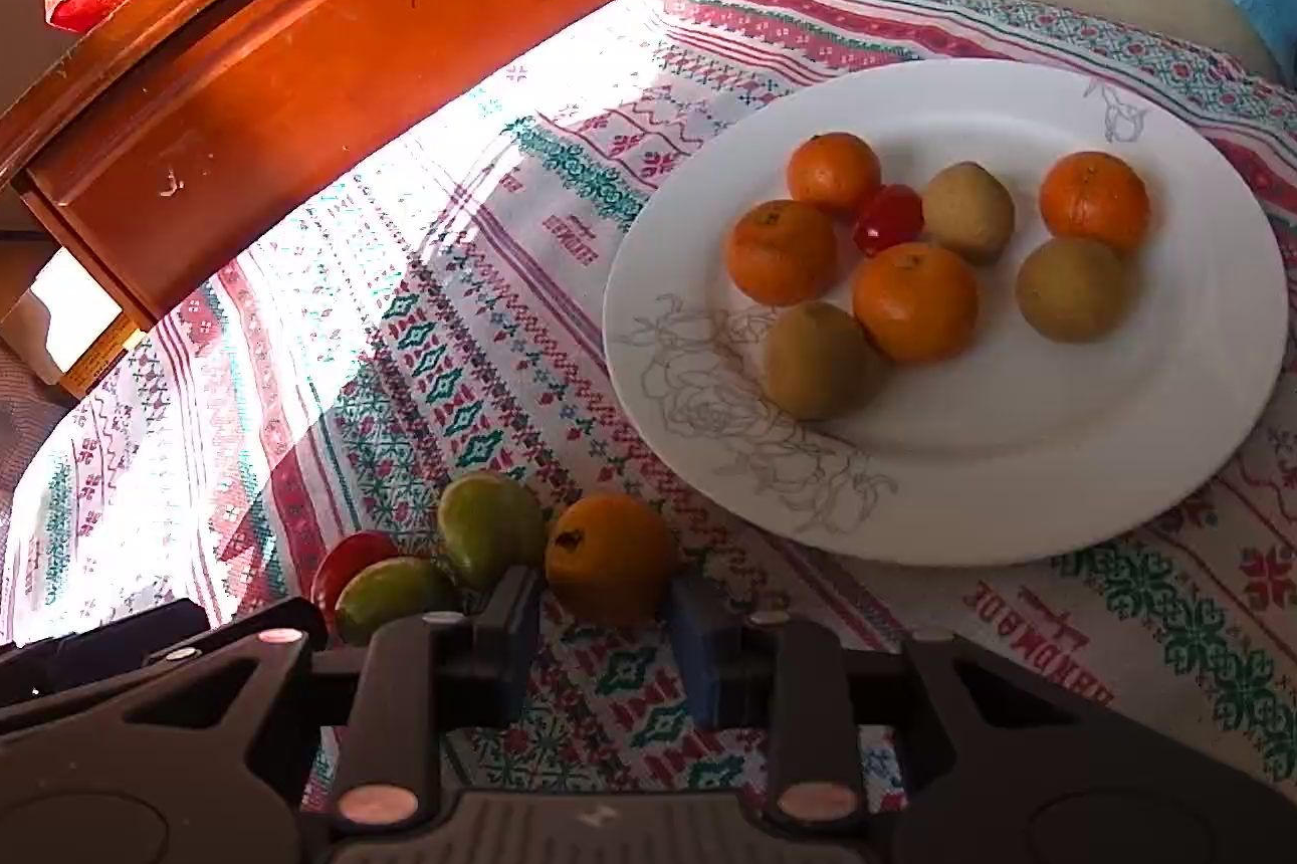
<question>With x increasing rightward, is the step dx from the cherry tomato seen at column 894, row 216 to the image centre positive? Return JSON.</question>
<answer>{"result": "no"}</answer>
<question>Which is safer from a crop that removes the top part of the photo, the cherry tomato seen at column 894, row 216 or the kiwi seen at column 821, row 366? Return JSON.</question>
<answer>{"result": "the kiwi"}</answer>
